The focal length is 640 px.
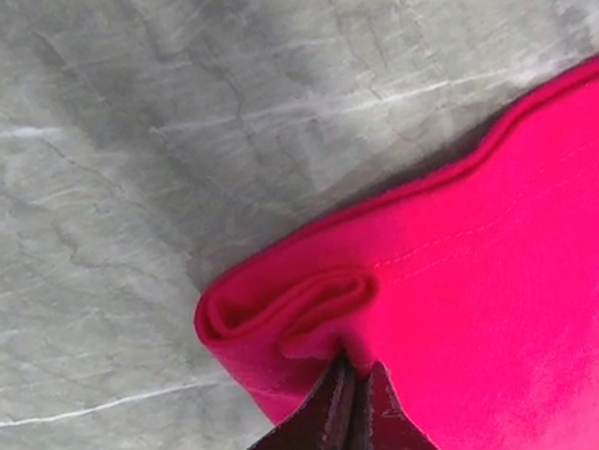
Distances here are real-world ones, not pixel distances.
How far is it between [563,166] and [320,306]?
0.06 metres

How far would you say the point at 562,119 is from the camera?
0.12 m

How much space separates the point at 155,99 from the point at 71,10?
1.6 centimetres

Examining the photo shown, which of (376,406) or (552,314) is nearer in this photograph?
(376,406)

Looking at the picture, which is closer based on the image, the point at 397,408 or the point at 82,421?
the point at 397,408

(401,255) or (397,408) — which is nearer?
(397,408)

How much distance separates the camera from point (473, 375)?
0.17 meters

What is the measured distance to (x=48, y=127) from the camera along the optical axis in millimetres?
106

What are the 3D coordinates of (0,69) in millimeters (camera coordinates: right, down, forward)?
(-42, -21, 99)

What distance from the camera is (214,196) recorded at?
0.391 ft

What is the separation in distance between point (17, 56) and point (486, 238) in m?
0.09

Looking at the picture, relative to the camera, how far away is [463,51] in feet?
0.36

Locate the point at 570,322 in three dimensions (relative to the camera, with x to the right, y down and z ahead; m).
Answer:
(0.074, 0.026, 0.165)

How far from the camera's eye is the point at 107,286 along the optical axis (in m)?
0.13

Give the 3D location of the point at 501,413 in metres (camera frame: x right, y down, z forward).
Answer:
(0.062, 0.058, 0.187)

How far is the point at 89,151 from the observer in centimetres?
10.9

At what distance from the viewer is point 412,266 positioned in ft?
0.46

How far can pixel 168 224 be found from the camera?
12.1 cm

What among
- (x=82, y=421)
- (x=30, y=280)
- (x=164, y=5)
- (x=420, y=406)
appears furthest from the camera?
(x=420, y=406)

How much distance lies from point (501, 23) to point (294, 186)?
4.6 centimetres

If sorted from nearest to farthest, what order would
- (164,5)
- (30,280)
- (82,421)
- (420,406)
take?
(164,5) < (30,280) < (82,421) < (420,406)

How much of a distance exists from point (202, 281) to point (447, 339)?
6.4cm
